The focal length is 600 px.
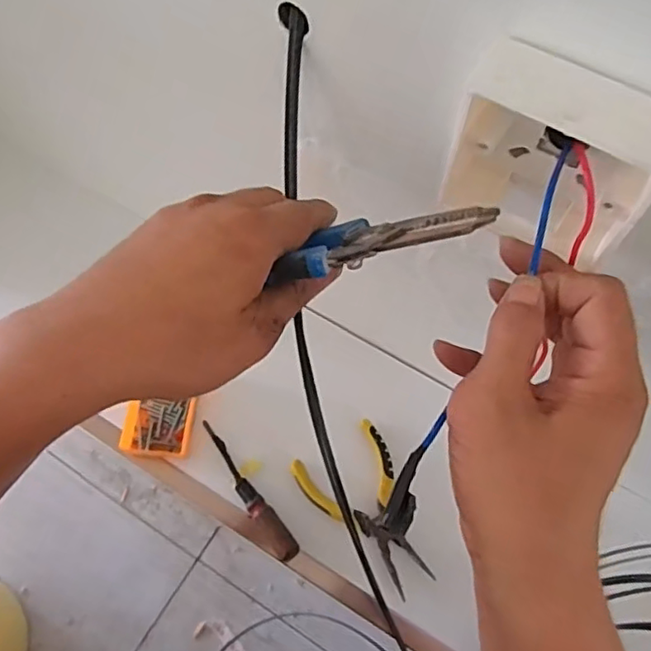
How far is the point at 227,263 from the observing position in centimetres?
25.2

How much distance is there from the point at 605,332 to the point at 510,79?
109 mm

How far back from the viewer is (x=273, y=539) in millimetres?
546

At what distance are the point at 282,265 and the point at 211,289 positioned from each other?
0.135 ft

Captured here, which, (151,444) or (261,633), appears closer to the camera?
(151,444)

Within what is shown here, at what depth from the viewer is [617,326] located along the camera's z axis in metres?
0.248

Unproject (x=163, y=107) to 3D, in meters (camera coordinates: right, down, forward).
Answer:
(-0.229, -0.306, 0.850)

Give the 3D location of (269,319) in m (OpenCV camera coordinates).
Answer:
(-0.025, -0.003, 0.269)

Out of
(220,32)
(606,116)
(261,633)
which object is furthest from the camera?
(220,32)

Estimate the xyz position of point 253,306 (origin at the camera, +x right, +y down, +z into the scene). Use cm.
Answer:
(-3.2, -0.9, 26.6)

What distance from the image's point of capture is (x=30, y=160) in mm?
831

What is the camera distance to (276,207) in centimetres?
28.3

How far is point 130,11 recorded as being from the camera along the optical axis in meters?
0.747

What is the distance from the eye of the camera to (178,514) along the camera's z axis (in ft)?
2.481

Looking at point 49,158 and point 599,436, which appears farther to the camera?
point 49,158

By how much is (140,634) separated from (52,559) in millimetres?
142

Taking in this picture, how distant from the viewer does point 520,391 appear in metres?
0.244

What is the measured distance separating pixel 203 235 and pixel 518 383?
143mm

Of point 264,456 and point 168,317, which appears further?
point 264,456

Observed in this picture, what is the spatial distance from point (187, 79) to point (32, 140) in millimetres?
225

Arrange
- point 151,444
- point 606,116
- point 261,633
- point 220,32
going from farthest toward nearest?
point 220,32
point 261,633
point 151,444
point 606,116

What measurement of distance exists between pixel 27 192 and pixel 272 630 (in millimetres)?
662

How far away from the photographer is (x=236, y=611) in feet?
2.312
